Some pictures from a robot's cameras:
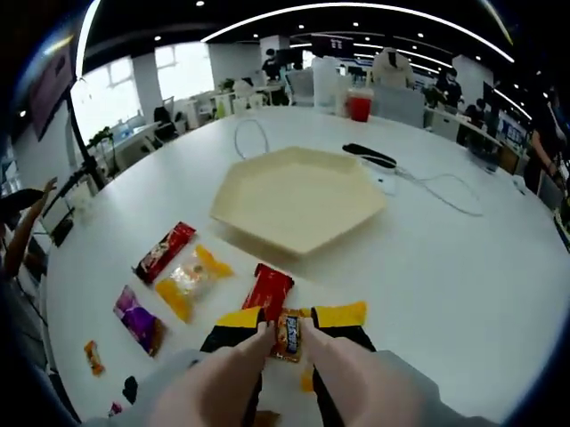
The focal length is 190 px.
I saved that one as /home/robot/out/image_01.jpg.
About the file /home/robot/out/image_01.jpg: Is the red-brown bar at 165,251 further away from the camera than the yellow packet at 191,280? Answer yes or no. yes
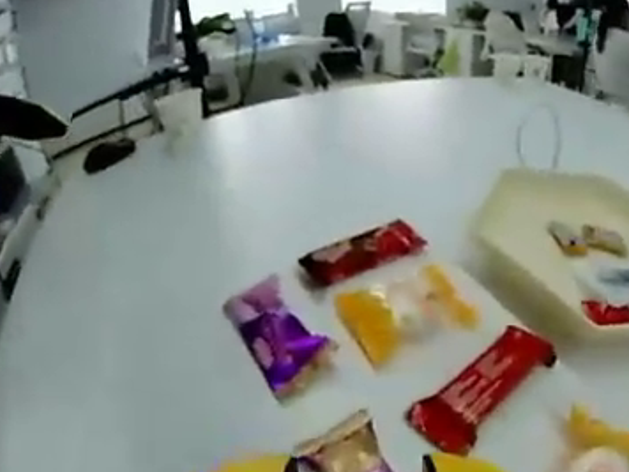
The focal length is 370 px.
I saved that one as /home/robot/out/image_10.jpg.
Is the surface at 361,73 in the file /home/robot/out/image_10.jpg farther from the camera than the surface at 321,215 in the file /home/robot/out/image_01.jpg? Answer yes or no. yes
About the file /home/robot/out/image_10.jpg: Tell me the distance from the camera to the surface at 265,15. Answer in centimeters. 417.1
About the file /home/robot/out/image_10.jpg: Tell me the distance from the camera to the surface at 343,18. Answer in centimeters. 220.1
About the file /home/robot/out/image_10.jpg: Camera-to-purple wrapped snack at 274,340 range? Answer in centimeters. 19.9
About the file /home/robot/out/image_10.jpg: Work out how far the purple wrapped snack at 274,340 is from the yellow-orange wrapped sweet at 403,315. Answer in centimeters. 7.3
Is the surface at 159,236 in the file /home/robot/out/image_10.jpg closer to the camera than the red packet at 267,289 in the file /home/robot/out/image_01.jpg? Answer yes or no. no
